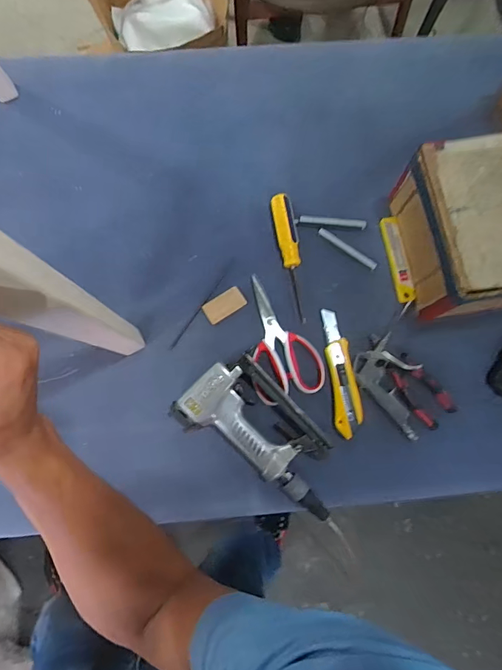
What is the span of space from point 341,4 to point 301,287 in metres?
1.218

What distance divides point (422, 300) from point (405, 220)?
125 mm

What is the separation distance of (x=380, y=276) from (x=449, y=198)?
0.143 m

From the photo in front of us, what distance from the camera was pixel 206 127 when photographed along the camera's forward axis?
709 millimetres

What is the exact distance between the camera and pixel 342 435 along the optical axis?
56.9 cm

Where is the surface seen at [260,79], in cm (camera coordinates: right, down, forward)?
(1.7, -43.9, 68.7)

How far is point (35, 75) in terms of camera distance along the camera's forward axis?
67.9 centimetres

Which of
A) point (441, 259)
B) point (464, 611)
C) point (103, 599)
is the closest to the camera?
point (103, 599)

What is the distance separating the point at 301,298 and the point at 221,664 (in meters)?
0.446

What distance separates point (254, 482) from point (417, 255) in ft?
1.320

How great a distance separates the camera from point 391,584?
127.9 centimetres

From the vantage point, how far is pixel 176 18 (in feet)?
3.931

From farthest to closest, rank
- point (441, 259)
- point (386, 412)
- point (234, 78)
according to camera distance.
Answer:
1. point (234, 78)
2. point (386, 412)
3. point (441, 259)

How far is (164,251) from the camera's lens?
24.14 inches

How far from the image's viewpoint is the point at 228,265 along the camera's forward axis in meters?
0.622

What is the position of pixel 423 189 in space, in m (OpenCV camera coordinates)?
(0.232, -0.196, 0.541)

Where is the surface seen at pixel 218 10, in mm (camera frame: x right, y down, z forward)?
(-101, -1007, 1236)

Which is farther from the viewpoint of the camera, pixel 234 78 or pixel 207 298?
pixel 234 78

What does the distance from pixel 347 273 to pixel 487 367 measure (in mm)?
272

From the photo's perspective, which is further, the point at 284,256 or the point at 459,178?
the point at 284,256

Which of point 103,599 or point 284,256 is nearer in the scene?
point 103,599

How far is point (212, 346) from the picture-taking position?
59.5 cm

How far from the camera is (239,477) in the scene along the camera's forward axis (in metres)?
0.576
